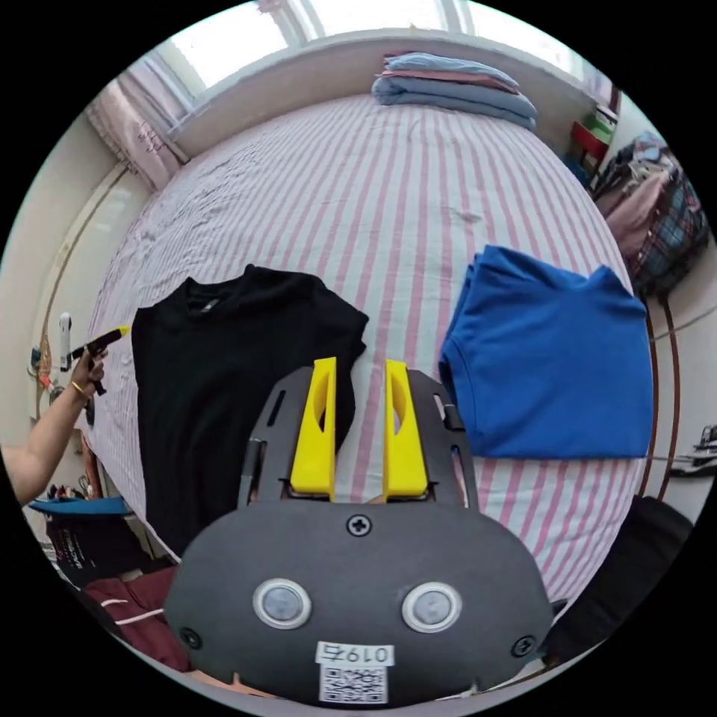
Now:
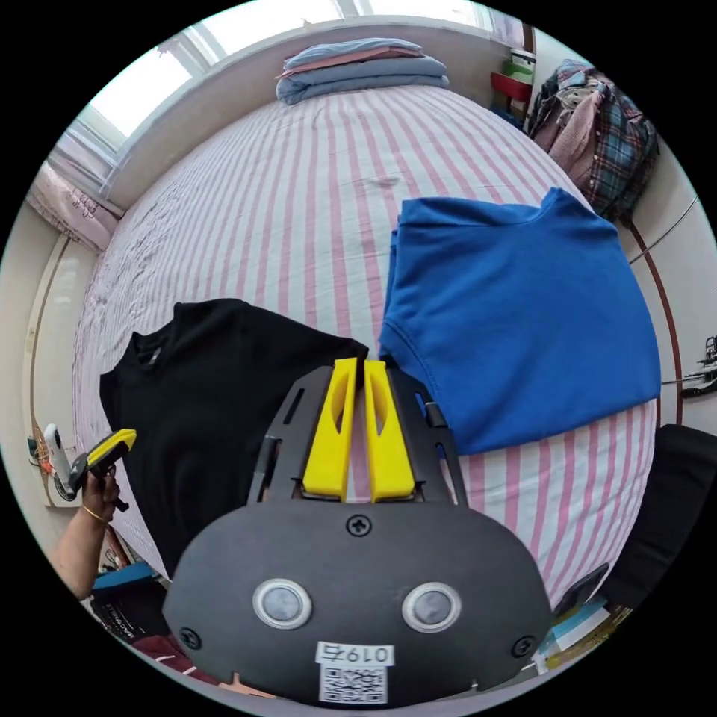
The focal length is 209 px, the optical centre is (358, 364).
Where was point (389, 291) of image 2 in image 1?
[456, 314]
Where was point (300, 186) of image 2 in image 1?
[391, 194]
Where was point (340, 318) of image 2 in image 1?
[411, 325]
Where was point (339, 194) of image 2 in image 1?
[427, 215]
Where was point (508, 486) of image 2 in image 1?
[508, 492]
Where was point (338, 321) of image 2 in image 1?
[408, 327]
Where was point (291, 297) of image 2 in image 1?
[370, 294]
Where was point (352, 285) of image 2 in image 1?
[426, 300]
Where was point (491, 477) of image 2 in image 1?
[497, 481]
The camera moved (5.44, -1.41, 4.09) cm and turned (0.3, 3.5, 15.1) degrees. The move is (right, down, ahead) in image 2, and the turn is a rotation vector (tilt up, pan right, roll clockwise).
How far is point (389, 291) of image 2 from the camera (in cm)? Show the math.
Same point in image 1: (456, 314)
Lens distortion: too large to triangulate
Depth by eye ≈ 20.1 cm
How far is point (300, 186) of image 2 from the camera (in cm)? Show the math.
Same point in image 1: (391, 194)
Lens distortion: too large to triangulate
Depth by eye ≈ 26.3 cm
